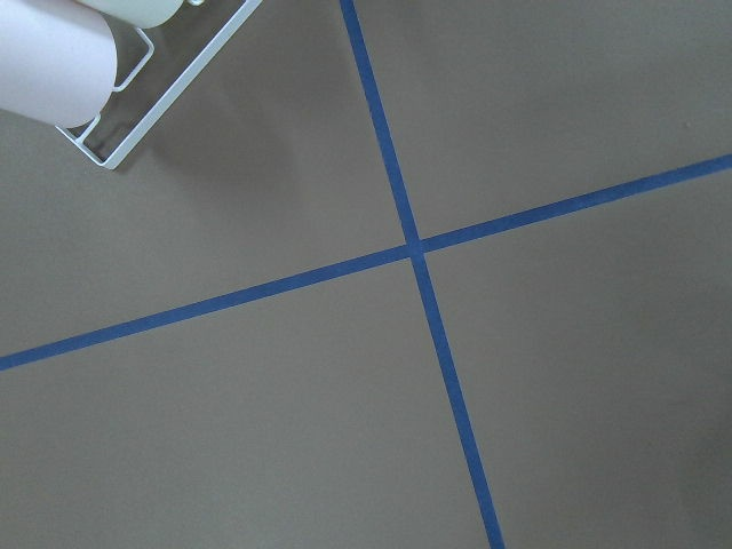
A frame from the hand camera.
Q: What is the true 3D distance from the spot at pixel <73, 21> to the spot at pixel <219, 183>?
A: It's about 138 millimeters.
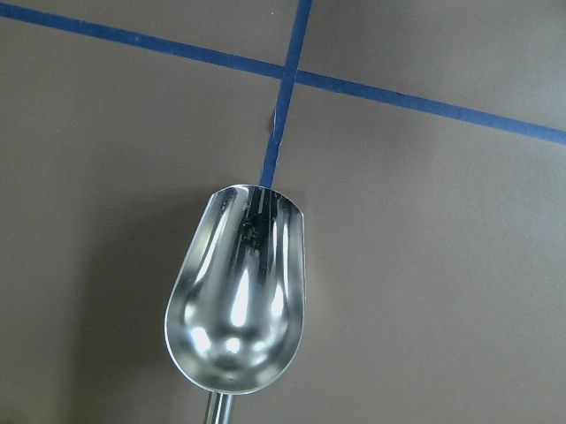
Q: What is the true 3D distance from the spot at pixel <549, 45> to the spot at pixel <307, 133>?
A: It's about 207 millimeters.
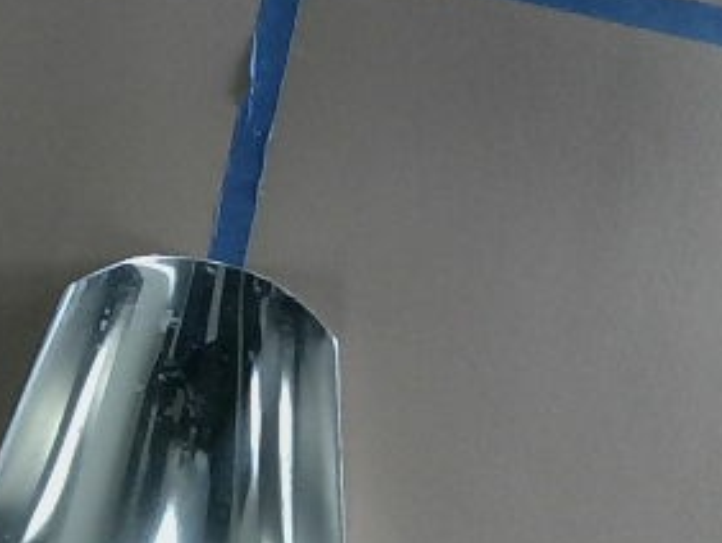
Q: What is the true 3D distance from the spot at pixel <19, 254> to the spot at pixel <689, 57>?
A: It's about 190 millimeters.
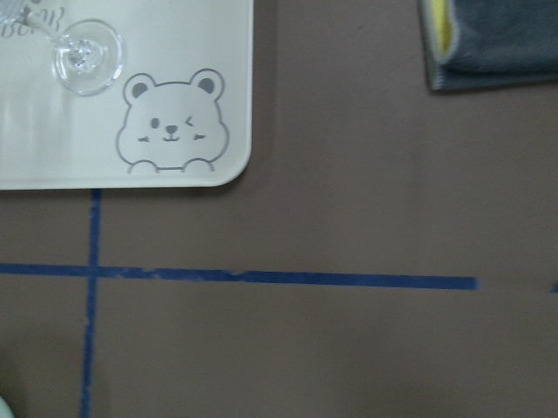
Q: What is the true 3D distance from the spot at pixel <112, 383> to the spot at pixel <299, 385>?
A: It's about 165 millimeters.
